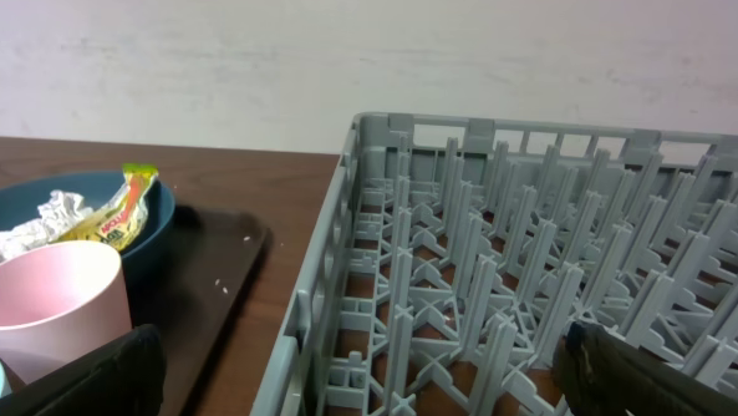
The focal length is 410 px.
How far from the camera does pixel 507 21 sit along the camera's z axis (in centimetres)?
50.4

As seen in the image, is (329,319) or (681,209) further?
(681,209)

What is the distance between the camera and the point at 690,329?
31.4 centimetres

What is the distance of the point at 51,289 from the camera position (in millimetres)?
252

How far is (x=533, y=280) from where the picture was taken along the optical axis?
0.326 m

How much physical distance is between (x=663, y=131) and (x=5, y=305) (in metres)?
0.610

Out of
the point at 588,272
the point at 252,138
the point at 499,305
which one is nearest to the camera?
the point at 499,305

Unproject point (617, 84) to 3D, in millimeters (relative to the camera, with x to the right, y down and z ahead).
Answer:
(324, -161, 534)

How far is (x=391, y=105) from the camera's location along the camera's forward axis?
56.1cm

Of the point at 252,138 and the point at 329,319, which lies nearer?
the point at 329,319

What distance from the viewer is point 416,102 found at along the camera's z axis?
557mm

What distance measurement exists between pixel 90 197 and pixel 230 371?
26.7cm

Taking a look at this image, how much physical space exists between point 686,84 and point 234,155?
2.013ft

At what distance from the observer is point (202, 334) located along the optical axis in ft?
0.979

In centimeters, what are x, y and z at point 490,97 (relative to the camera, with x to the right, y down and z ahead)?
(16.3, -14.8, 54.9)

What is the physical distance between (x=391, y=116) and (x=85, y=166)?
0.424 m

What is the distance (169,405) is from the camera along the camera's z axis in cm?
24.7

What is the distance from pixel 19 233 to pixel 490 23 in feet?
1.787

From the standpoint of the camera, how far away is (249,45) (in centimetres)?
53.1

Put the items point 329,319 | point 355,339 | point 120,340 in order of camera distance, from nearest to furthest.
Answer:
1. point 120,340
2. point 329,319
3. point 355,339

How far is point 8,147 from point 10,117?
5.7cm

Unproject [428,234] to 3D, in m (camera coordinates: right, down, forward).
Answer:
(0.058, 0.027, 0.401)

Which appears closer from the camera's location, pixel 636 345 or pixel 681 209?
pixel 636 345
